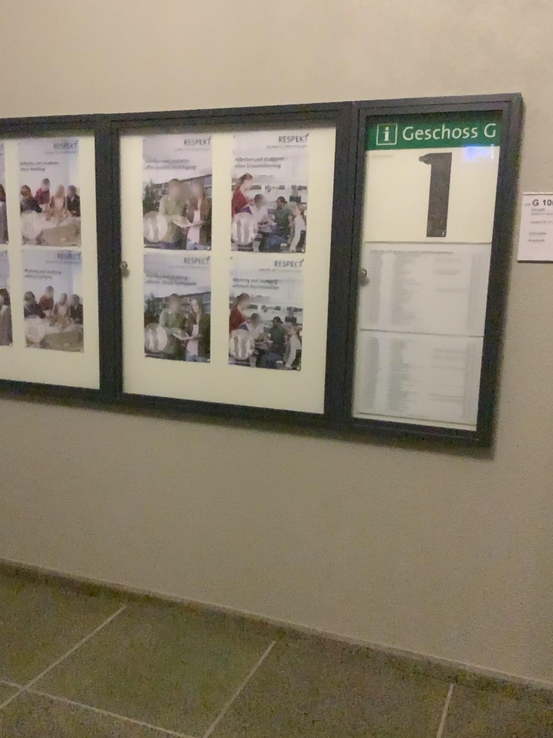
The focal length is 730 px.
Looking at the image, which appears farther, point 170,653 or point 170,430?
point 170,430

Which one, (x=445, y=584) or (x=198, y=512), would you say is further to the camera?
(x=198, y=512)

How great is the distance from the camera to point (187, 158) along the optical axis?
2754 millimetres

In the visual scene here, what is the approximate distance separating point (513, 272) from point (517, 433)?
54 centimetres

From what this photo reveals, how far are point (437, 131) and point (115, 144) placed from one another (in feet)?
4.00

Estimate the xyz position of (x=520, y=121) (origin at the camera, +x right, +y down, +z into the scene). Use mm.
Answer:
(765, -777, 2318)

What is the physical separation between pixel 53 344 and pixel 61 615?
3.66ft

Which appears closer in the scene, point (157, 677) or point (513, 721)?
point (513, 721)

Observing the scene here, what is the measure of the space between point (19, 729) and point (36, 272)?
1748mm

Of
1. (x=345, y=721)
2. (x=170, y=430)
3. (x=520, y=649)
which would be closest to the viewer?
(x=345, y=721)

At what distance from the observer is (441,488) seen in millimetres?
2594

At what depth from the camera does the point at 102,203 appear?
9.43ft

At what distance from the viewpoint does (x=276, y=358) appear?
2747 millimetres

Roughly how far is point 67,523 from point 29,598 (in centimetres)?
34

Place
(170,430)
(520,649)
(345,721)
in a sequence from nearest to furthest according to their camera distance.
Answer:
(345,721) → (520,649) → (170,430)

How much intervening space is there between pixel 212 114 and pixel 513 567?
1928mm

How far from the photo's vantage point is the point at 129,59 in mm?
2776

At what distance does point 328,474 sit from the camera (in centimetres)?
274

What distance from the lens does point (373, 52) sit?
8.06ft

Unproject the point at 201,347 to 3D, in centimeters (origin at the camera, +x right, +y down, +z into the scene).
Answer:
(-29, -8, 285)

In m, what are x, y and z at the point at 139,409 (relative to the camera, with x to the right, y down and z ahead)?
(-0.56, 0.16, 2.97)

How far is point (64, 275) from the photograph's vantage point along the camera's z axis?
9.95 feet

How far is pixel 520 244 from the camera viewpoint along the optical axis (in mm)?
2385
